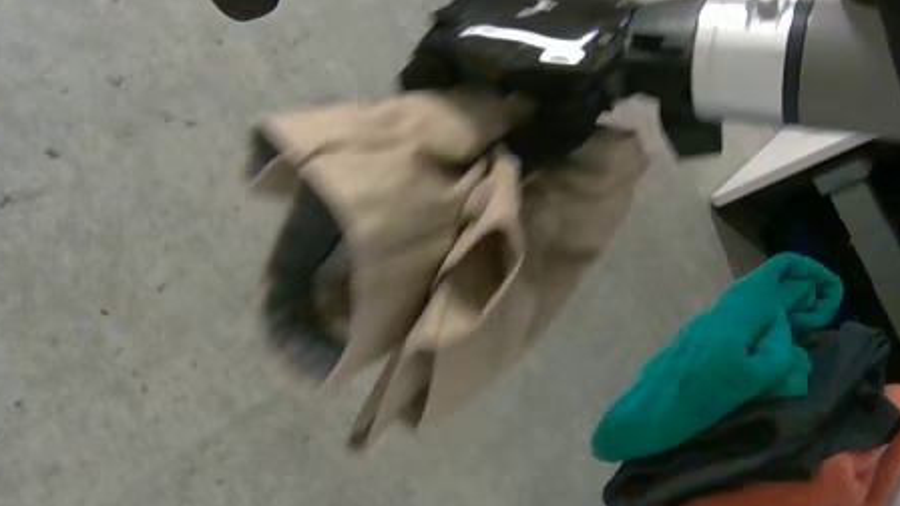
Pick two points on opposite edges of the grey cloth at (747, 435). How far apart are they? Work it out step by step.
Real size ~ 25.1 cm
Edges: (604, 500), (884, 373)
Size in pixels = sqrt((884 - 604)**2 + (500 - 373)**2) = 307 px
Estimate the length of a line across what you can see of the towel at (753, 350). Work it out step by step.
Real size ~ 22.9 cm
Edges: (628, 459), (837, 279)
Size in pixels = sqrt((837 - 628)**2 + (459 - 279)**2) = 276 px
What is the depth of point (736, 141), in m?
2.079
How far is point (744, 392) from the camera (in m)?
0.580
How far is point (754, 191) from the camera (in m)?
1.833
